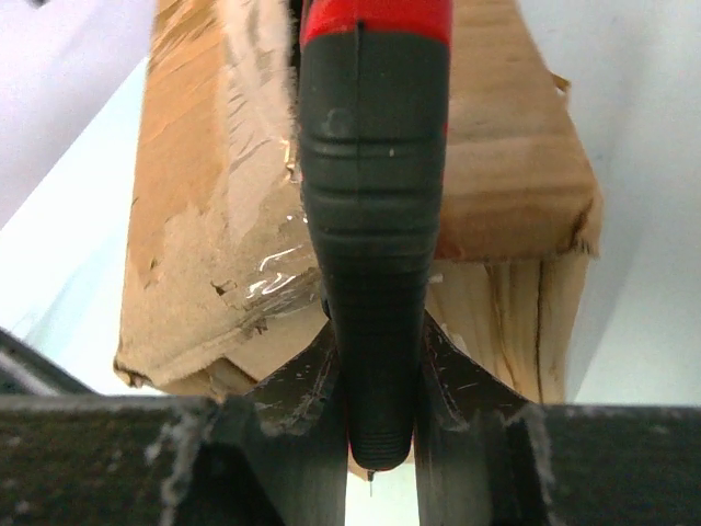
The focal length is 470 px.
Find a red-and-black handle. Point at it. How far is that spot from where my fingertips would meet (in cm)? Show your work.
Where the fingertips would meet: at (380, 320), depth ≈ 14.9 cm
Red-and-black handle: at (374, 76), depth ≈ 6.0 cm
Forward = object depth − fingertip depth = 6.0 − 14.9 = -8.9 cm
Right of the fingertips ≈ 0.0 cm
Down from the fingertips ≈ -4.2 cm
Distance = √(forward² + right² + down²) = √((-8.9)² + 0.0² + (-4.2)²) = 9.8 cm
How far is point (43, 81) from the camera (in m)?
0.645
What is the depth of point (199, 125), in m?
0.166
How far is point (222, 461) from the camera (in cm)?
4.5
